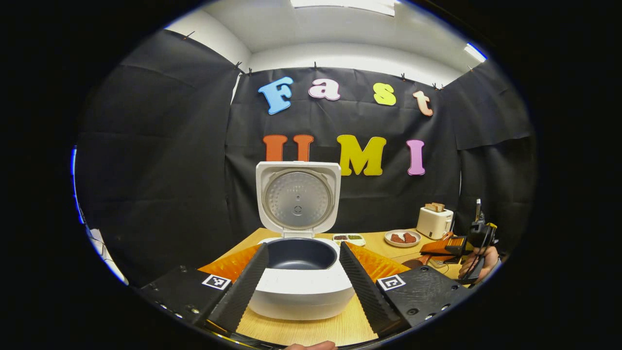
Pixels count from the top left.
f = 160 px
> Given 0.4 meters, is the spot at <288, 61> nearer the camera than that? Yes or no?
No.
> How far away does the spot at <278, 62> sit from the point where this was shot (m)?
0.920 meters.
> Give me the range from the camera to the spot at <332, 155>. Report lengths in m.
0.936 meters.
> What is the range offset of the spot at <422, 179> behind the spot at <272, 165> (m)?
0.515 meters.
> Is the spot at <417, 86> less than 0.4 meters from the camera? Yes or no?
No.
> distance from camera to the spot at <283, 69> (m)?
0.905 meters.
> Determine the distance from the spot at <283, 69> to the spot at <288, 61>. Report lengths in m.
0.140 meters.
